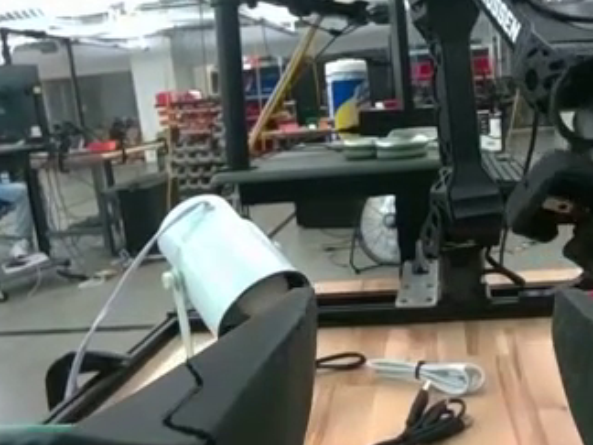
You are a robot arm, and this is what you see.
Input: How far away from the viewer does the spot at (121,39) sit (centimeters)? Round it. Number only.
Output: 492
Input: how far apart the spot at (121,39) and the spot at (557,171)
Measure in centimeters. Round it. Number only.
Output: 501
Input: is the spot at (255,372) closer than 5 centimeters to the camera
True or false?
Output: False.
